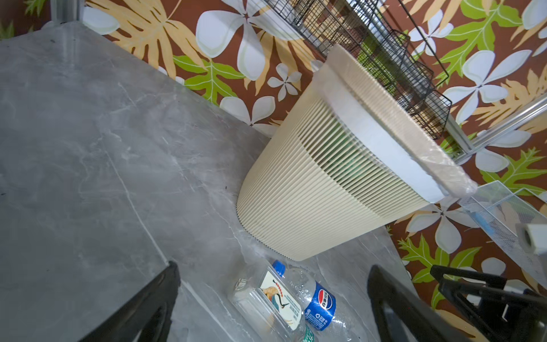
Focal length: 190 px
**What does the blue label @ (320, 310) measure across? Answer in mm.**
42

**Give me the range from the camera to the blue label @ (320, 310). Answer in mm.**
300

